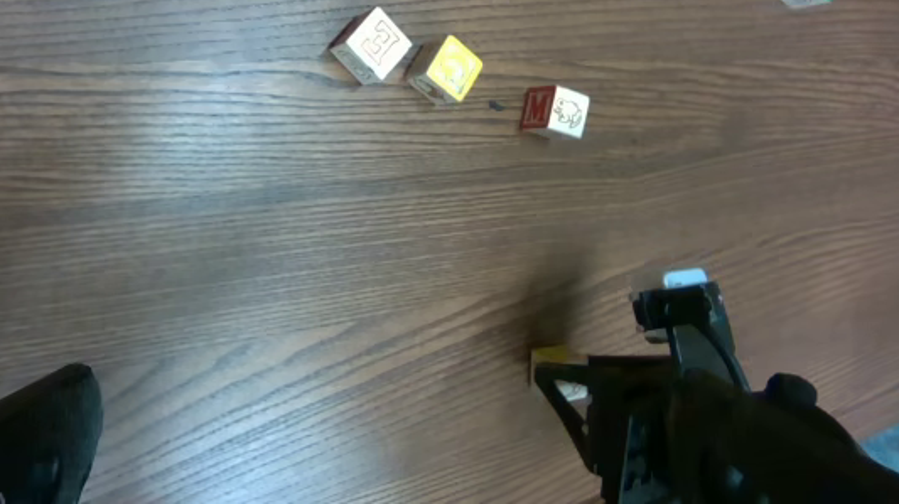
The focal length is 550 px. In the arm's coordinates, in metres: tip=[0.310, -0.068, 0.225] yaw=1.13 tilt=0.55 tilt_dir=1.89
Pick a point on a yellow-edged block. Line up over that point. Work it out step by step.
Yellow-edged block: at (550, 354)
Where the gripper would land: (205, 225)
Offset right in the picture ≈ 0.248 m
Offset up in the picture ≈ -0.108 m
Picture right, in the arm's axes = (cos(yaw), sin(yaw)) = (cos(1.13), sin(1.13)) = (0.427, 0.904)
Picture up, in the arm's axes = (-sin(yaw), cos(yaw)) = (-0.904, 0.427)
Move = offset right × picture right + offset up × picture up = 0.248 × (0.427, 0.904) + (-0.108) × (-0.904, 0.427) = (0.204, 0.178) m
Target = tip + move = (0.310, -0.068) + (0.204, 0.178) = (0.514, 0.110) m
Length of the move = √(0.204² + 0.178²) = 0.271 m
Lined up before the move (within 0.02 m)? 0.271 ≥ 0.02, so no
